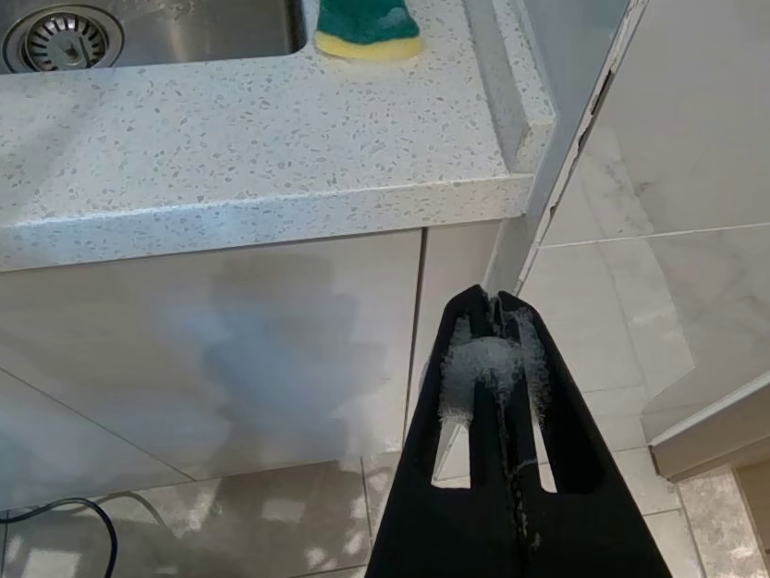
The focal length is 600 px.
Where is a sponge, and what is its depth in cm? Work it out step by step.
Position in the image: (368, 30)
Edges: (316, 30), (419, 30)
Apparent span = 419 − 316 = 103 px
Actual span ≈ 5.4 cm
Distance = focal length × actual span ÷ apparent span = 600 × 5.4 ÷ 103 = 31.5 cm
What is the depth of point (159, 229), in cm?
29.2
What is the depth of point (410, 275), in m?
0.405
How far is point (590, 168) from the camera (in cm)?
27.6
